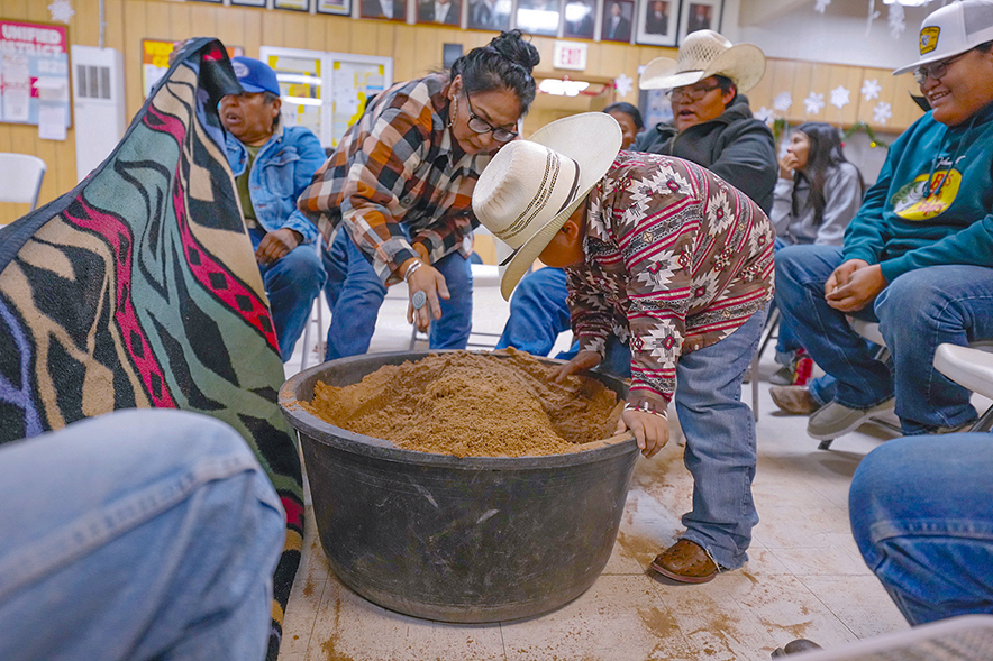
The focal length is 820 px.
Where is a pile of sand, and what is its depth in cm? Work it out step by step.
Pixel: (472, 405)
Endpoints: (301, 403), (618, 412)
Size in the image = sqrt((618 - 301)^2 + (412 - 403)^2) = 317 px
Physical size ≈ 63.4 cm
Distance = focal length * physical size / size in the image = 820 * 63.4 / 317 = 164.0 cm
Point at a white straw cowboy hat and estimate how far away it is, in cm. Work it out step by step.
Pixel: (543, 184)
Endpoints: (500, 292), (601, 112)
Size in the image = sqrt((601 - 500)^2 + (292 - 112)^2) = 206 px
Physical size ≈ 37.5 cm
Distance = focal length * physical size / size in the image = 820 * 37.5 / 206 = 149.3 cm
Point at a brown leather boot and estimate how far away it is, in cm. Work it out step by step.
Pixel: (685, 562)
Endpoints: (653, 560), (719, 568)
Size in the image = sqrt((719 - 653)^2 + (568 - 560)^2) = 66 px
Physical size ≈ 13.4 cm
Distance = focal length * physical size / size in the image = 820 * 13.4 / 66 = 166.5 cm
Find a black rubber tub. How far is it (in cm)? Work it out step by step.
Pixel: (458, 514)
Endpoints: (307, 474), (610, 551)
Size in the image = sqrt((610 - 307)^2 + (551 - 474)^2) = 313 px
Physical size ≈ 53.9 cm
Distance = focal length * physical size / size in the image = 820 * 53.9 / 313 = 141.2 cm
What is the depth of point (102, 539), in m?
0.674
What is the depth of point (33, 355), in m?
1.123
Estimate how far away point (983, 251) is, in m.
1.888
